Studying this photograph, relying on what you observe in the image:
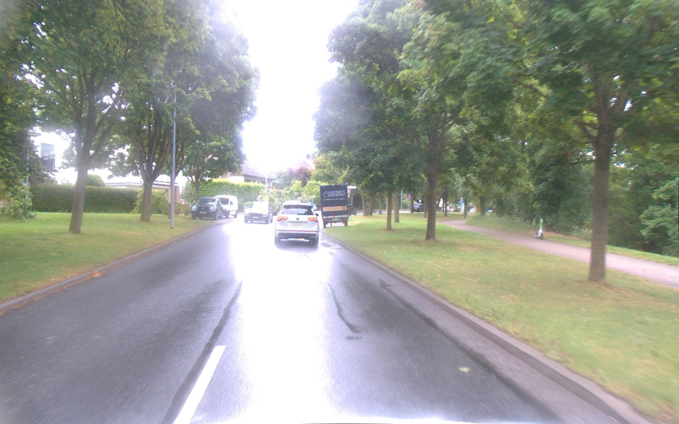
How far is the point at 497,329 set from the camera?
6.95 m

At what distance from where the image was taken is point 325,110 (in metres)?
19.8

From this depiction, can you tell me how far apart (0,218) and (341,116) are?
16.6 meters

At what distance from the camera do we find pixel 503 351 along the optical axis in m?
6.33

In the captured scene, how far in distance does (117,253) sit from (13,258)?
9.02 feet

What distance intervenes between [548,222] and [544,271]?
2146cm

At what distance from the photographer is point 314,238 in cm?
2246

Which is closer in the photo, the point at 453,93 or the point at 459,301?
the point at 459,301

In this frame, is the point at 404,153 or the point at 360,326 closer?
the point at 360,326

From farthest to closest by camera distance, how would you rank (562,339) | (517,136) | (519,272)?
(517,136) > (519,272) > (562,339)

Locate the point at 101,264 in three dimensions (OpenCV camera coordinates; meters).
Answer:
(-5.66, 1.25, 13.28)

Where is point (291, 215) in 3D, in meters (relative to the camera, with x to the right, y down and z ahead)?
(-2.09, 0.24, 22.30)

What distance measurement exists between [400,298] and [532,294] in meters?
2.19

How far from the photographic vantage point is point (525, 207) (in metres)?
41.2

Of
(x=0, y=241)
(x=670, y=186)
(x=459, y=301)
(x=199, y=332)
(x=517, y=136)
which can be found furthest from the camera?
(x=670, y=186)

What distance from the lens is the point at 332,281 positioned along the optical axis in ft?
40.2

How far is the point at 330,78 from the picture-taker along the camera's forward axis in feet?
69.6

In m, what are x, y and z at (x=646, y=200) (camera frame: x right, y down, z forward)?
(16.89, -0.42, 31.98)

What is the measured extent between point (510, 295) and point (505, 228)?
30695 millimetres

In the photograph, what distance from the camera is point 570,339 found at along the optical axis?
5.78 meters

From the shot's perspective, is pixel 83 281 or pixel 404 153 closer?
pixel 83 281

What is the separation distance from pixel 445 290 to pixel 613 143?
4.21 metres

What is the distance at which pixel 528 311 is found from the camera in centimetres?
765
